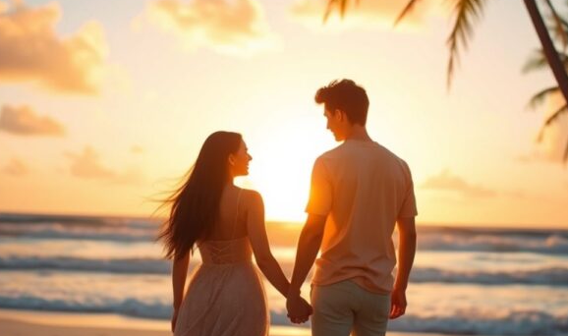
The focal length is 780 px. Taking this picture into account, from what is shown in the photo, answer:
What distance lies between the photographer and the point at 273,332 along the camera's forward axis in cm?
1131

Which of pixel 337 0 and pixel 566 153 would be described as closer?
pixel 337 0

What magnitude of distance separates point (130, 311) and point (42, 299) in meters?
2.01

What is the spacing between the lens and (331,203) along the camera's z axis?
12.5 ft

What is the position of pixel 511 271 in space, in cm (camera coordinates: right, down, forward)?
(679, 309, 2322)

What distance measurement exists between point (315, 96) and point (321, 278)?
92 cm

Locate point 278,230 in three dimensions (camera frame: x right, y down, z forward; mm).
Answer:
(-255, 2953, 36930)

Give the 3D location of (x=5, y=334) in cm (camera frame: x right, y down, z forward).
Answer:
(-370, 221, 1042)

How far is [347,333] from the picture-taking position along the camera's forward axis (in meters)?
3.82

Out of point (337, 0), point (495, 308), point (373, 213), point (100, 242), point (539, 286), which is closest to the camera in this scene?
point (373, 213)

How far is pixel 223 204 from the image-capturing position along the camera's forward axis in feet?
13.7

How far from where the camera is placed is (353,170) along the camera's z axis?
12.4ft

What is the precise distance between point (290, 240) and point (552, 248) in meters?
10.8

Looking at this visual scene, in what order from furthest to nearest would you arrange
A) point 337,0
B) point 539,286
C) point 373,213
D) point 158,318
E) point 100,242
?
point 100,242, point 539,286, point 158,318, point 337,0, point 373,213

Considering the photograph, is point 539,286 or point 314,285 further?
point 539,286

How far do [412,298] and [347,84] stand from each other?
42.5 ft

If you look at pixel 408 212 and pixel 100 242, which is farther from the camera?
pixel 100 242

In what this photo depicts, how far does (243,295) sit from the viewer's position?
4.24 meters

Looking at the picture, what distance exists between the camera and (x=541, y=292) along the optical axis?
61.9 ft

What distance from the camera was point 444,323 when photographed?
12936 mm

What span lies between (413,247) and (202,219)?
3.66 ft

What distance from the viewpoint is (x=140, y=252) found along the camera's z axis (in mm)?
25598

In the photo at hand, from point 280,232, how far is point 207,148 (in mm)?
32165
